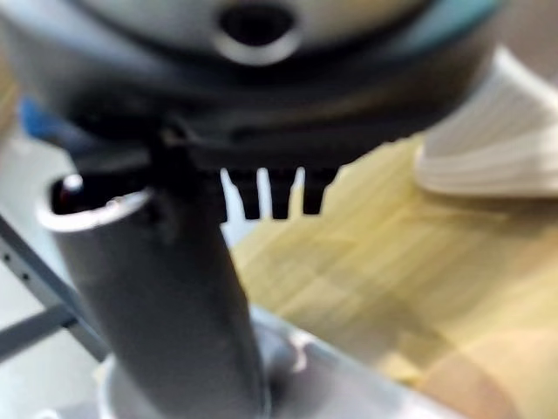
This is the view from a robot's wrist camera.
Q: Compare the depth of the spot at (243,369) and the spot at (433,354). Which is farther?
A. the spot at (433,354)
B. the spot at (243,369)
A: A
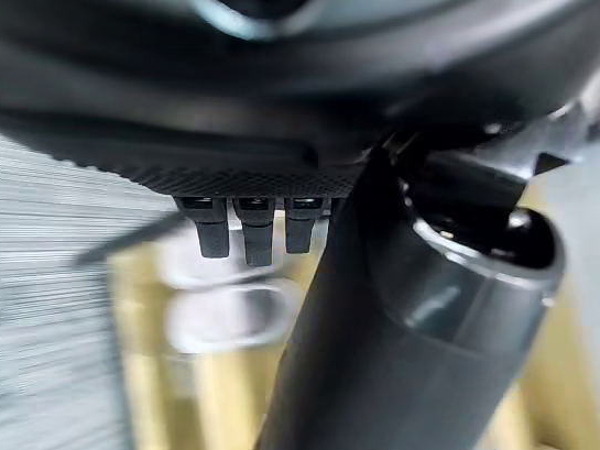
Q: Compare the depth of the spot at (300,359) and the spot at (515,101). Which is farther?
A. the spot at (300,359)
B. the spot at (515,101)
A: A
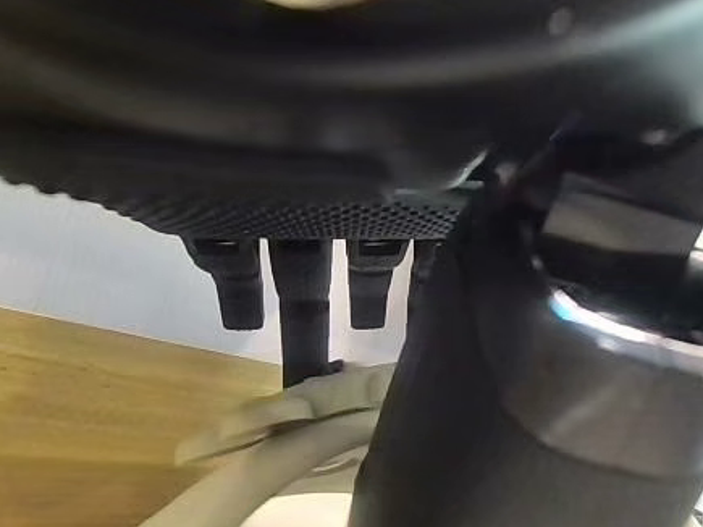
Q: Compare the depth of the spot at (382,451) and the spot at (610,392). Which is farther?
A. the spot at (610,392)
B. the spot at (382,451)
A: B
